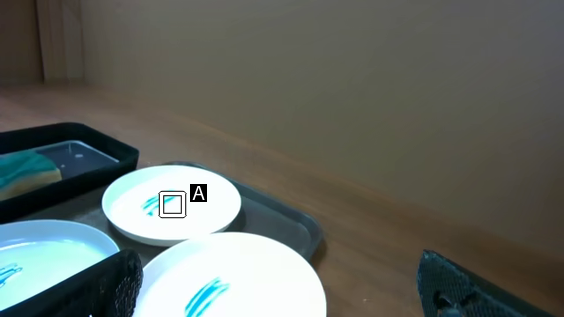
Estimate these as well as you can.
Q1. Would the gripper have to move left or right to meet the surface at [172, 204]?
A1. Left

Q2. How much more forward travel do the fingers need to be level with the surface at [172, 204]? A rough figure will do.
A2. Roughly 28 cm

